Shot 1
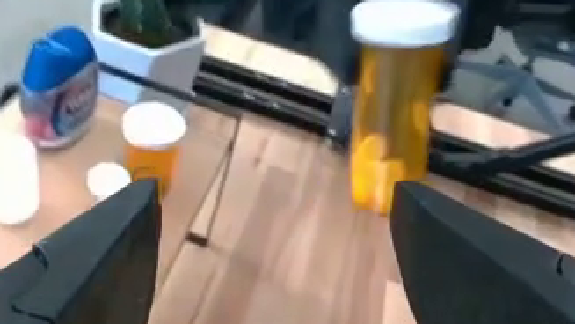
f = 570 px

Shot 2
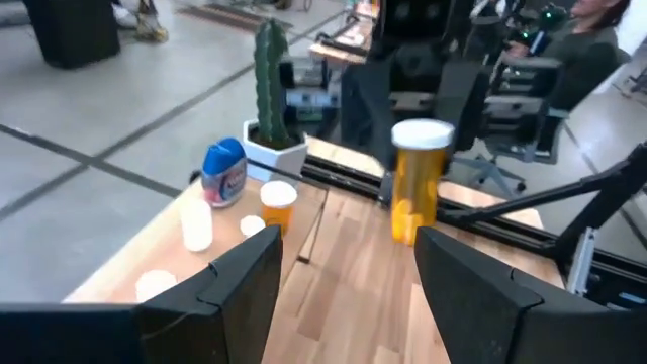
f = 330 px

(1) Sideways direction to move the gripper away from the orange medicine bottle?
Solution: left
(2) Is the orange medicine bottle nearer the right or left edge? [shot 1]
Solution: right
